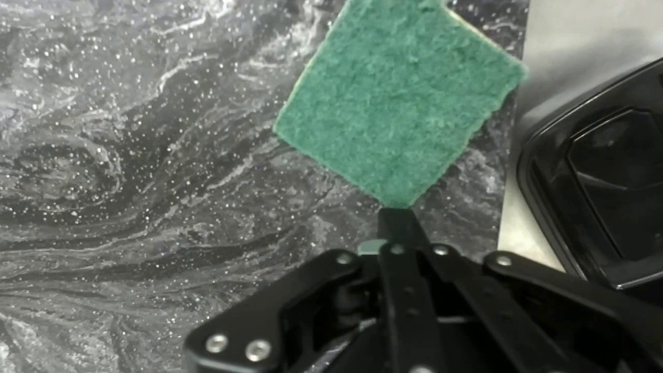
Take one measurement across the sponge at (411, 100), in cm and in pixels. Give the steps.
True span ≈ 7.4 cm
Endpoints: (322, 43), (470, 139)
Span in pixels = √((470 - 322)² + (139 - 43)²) = 176 px
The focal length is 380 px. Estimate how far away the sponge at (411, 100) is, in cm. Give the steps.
Depth = focal length × true span / span in pixels = 380 × 7.4 / 176 = 16.0 cm
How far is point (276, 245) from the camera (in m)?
0.207
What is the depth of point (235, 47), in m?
0.166
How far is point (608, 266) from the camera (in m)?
0.331
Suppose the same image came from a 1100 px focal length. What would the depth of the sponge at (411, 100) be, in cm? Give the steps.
Depth = focal length × true span / span in pixels = 1100 × 7.4 / 176 = 46.2 cm
